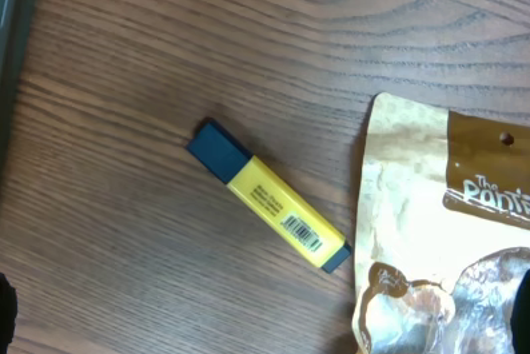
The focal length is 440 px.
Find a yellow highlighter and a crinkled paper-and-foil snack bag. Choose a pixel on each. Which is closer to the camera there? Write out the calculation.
Yellow highlighter: pixel (218, 150), depth ≈ 25.1 cm
Crinkled paper-and-foil snack bag: pixel (497, 199), depth ≈ 22.3 cm
Depths: 22.3 < 25.1
Answer: crinkled paper-and-foil snack bag
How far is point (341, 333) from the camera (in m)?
0.278
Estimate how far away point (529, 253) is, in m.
0.225
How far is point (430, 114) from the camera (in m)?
0.251
